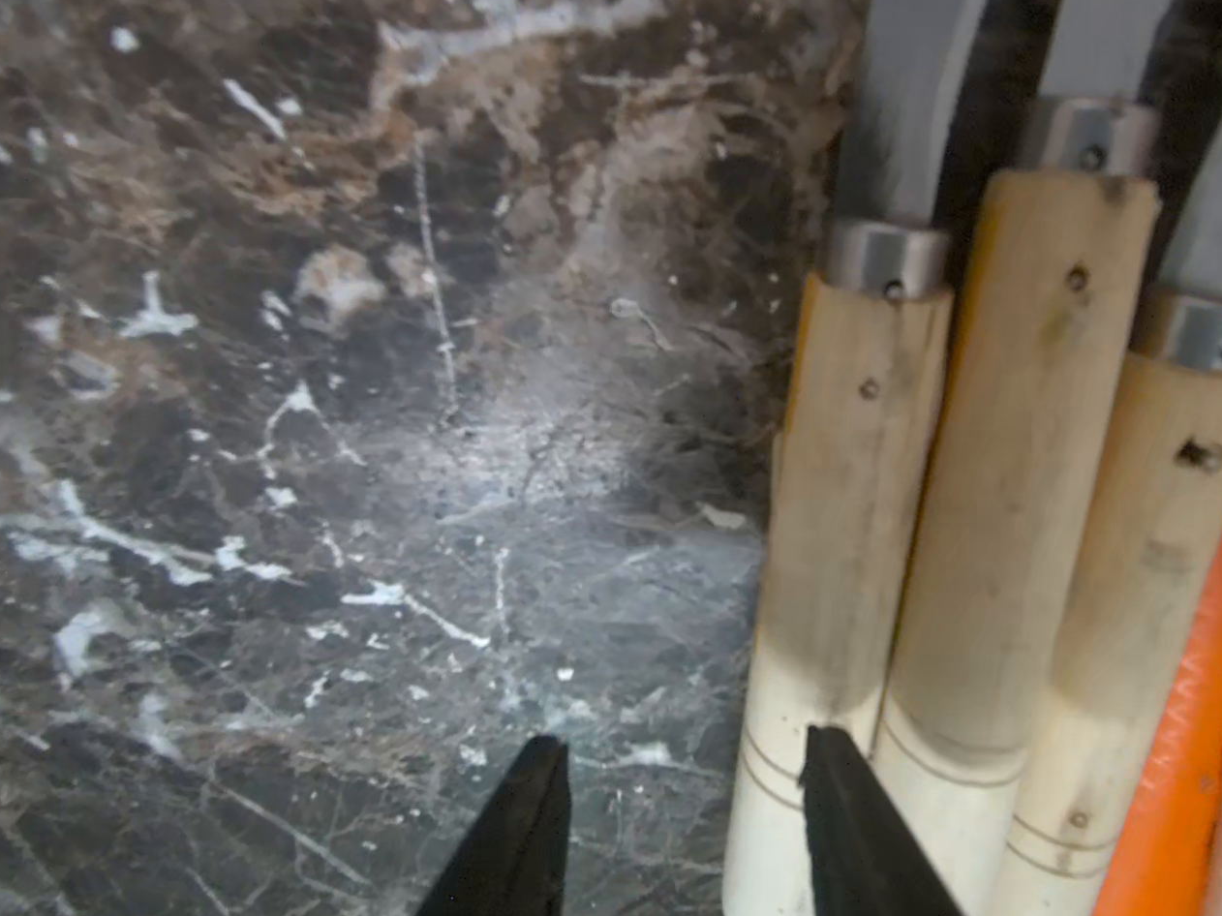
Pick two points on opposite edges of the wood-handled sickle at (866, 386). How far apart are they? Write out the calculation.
Actual span ≈ 2.0 cm
Edges: (793, 373), (938, 400)
Span in pixels = √((938 − 793)² + (400 − 373)²) = 147 px
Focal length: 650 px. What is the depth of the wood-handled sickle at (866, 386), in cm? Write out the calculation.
Depth = focal length × actual span / span in pixels = 650 × 2.0 / 147 = 8.8 cm
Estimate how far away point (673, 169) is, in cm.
10.0
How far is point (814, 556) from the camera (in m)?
0.097
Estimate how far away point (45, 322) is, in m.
0.117
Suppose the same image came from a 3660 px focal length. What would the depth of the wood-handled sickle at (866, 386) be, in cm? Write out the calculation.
Depth = focal length × actual span / span in pixels = 3660 × 2.0 / 147 = 49.8 cm
